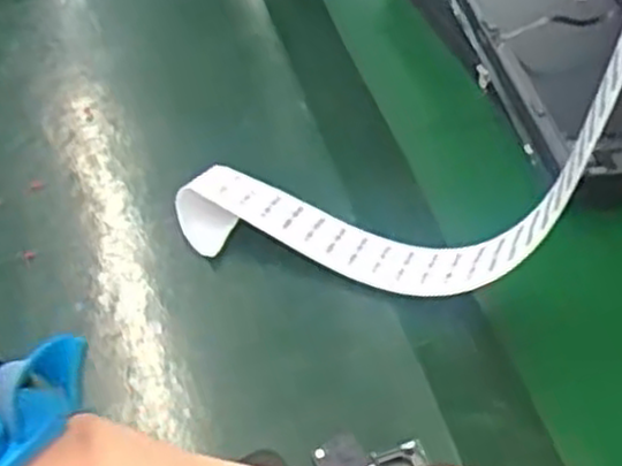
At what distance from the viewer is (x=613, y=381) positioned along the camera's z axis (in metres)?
0.427

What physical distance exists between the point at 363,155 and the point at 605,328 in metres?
0.157

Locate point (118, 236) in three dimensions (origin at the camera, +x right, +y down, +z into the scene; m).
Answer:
(-0.097, 0.002, 0.442)

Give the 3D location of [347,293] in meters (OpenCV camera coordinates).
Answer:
(0.017, 0.029, 0.416)

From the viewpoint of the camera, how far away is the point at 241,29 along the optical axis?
571mm

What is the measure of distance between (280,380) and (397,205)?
0.146 meters

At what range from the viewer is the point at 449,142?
21.65 inches

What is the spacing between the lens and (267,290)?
0.416 metres

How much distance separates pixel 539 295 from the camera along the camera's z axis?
41.8 centimetres

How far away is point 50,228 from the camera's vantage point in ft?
1.450

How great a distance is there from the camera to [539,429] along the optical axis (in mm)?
383

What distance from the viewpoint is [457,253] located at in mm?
418

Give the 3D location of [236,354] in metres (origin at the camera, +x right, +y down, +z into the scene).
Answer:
(-0.033, 0.055, 0.394)

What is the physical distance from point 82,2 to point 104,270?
242 millimetres

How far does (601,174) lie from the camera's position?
1.532 ft
